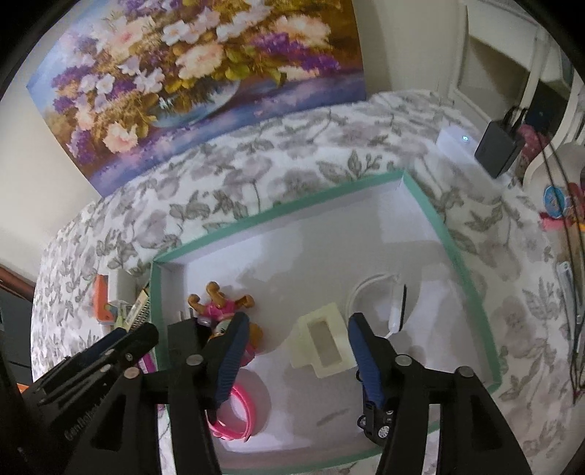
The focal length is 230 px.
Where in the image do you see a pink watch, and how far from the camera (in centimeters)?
(234, 413), 16.9 centimeters

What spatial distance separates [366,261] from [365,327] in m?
0.116

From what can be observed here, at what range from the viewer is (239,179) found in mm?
279

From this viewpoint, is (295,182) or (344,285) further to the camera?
(295,182)

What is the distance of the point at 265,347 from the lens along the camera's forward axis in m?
0.190

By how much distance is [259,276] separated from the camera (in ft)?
0.712

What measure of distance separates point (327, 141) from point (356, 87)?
0.138 m

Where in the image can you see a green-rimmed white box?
[278,216]

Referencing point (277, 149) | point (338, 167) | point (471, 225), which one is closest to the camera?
point (471, 225)

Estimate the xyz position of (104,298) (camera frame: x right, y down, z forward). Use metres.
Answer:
(-0.267, 0.057, 0.225)

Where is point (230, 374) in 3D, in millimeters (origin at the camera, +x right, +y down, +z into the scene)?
(-26, 47, 78)

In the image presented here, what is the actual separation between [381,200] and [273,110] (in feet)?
0.789

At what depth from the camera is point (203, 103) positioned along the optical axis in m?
0.280

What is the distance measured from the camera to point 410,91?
0.313 m

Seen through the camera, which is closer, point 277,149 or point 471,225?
point 471,225

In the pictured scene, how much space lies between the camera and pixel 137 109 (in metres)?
0.248

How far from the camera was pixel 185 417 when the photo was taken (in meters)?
0.046

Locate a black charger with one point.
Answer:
(499,146)

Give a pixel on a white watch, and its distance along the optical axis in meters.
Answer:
[384,300], 0.187 meters

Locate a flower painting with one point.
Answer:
(197, 73)

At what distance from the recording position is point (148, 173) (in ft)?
1.142

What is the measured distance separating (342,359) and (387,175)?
17.9cm

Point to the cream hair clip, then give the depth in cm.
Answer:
[324,342], 16.1 cm
